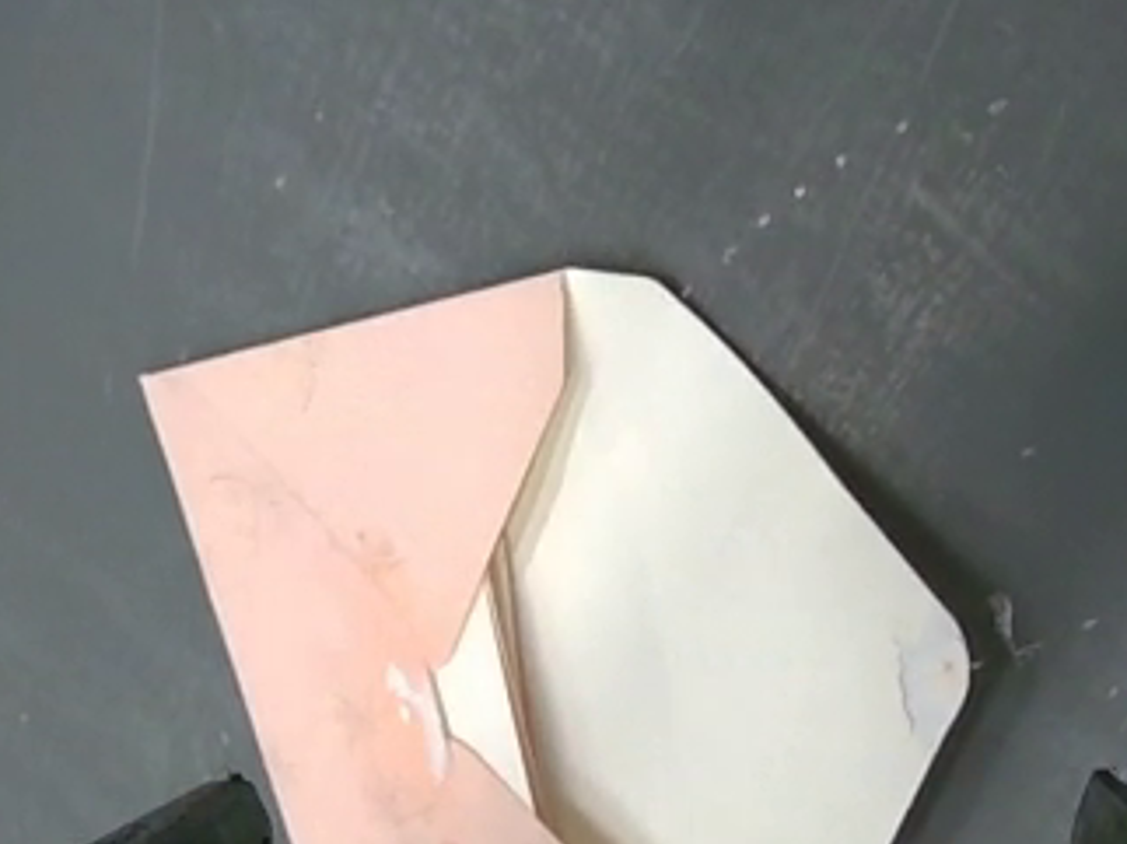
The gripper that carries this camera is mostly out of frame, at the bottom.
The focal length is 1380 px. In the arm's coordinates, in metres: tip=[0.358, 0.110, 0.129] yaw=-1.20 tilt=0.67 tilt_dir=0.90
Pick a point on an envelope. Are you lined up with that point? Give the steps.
Envelope: at (607, 691)
Spot straight below the gripper: (901, 566)
Gap right in the image ≈ -0.060 m
Gap up in the image ≈ -0.033 m
Image right, in the arm's axes = (cos(yaw), sin(yaw)) = (cos(-1.20), sin(-1.20)) = (0.362, -0.932)
Image up, in the arm's axes = (-sin(yaw), cos(yaw)) = (0.932, 0.362)
Move = gap right × image right + gap up × image up = -0.060 × (0.362, -0.932) + (-0.033) × (0.932, 0.362) = (-0.052, 0.044) m
New position = tip + move = (0.358, 0.110) + (-0.052, 0.044) = (0.306, 0.154) m
Distance to move = √((-0.052)² + 0.044²) = 0.068 m
Lined up (within 0.02 m)? 0.068 ≥ 0.02, so no
